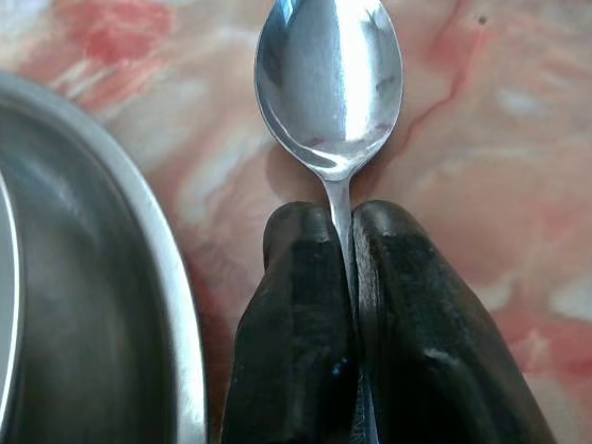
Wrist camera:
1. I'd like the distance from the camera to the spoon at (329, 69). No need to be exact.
13 cm
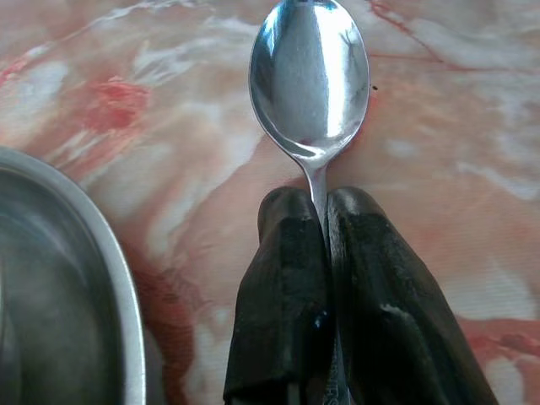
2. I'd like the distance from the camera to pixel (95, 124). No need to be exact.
17 cm
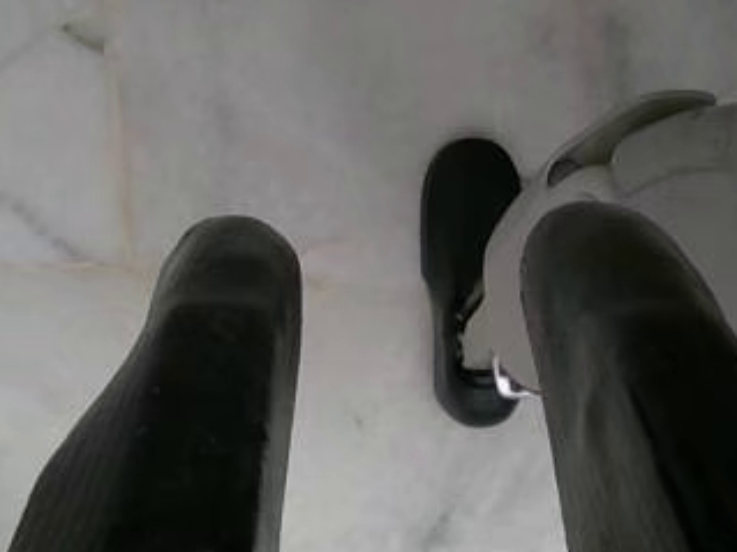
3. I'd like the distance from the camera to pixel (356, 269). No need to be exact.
65 cm
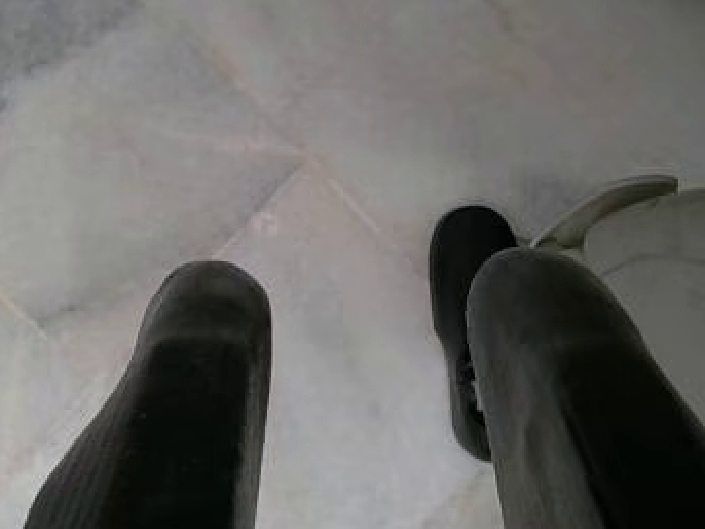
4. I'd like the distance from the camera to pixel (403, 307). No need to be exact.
64 cm
